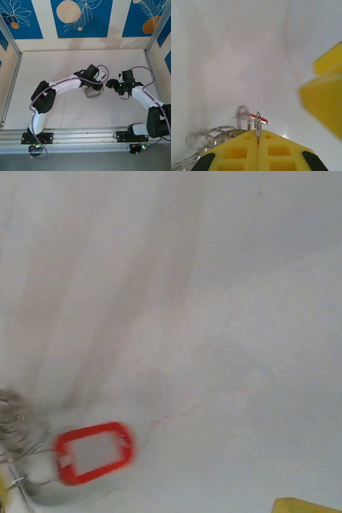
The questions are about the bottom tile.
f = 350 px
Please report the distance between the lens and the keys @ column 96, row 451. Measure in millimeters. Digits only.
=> 215
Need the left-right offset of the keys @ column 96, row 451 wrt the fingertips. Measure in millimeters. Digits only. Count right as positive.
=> -24
